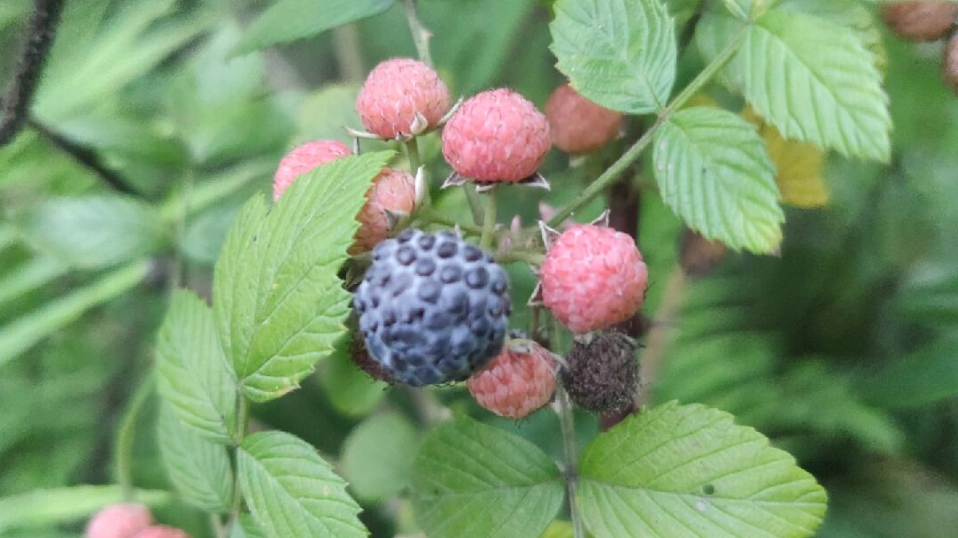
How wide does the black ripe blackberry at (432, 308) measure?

14 mm

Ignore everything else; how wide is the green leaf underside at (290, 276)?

13 mm

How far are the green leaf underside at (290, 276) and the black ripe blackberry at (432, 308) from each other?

17 mm

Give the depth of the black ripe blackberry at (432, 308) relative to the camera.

90 mm

